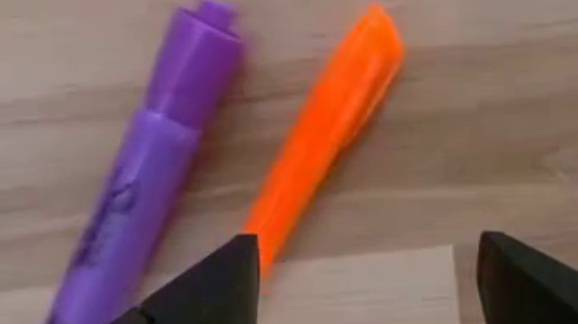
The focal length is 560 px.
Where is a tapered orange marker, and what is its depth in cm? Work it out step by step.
Pixel: (321, 132)
Edge pixels: (292, 126), (341, 155)
Size in pixels = √((341 − 292)² + (155 − 126)²) = 57 px
Physical size ≈ 1.4 cm
Depth = focal length × physical size ÷ size in pixels = 560 × 1.4 ÷ 57 = 13.8 cm
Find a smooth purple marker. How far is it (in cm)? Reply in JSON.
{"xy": [132, 186], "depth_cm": 14.1}
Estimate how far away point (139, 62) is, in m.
0.146
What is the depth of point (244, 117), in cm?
14.7
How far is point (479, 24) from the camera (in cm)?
13.8
